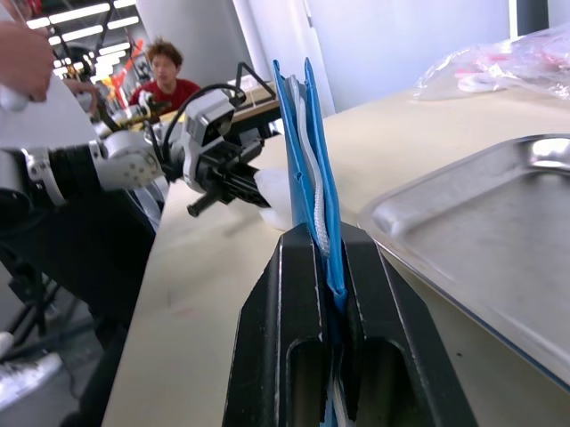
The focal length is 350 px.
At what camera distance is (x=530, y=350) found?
0.13 metres

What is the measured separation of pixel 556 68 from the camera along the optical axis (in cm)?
47.1

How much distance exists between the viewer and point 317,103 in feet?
0.36

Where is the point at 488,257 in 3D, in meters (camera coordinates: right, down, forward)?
(0.131, 0.030, 0.221)

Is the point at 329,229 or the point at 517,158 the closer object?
the point at 329,229

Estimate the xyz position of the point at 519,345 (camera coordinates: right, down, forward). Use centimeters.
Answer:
(9.2, 5.3, 13.4)

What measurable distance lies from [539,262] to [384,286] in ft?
0.64

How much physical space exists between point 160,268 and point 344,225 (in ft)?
1.02

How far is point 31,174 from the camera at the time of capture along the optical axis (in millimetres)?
353

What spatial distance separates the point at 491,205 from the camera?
0.27 m

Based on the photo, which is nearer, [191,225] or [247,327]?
[247,327]

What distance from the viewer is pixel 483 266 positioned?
0.703ft

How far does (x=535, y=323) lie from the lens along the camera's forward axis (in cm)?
16.5

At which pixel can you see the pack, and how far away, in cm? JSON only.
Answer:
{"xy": [306, 151], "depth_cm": 9.7}

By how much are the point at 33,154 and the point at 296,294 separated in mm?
407

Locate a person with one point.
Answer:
[166, 71]

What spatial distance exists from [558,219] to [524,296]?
0.292 ft

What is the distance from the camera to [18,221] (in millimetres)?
340

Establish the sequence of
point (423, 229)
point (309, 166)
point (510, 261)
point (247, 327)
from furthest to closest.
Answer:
point (423, 229) > point (510, 261) > point (309, 166) > point (247, 327)
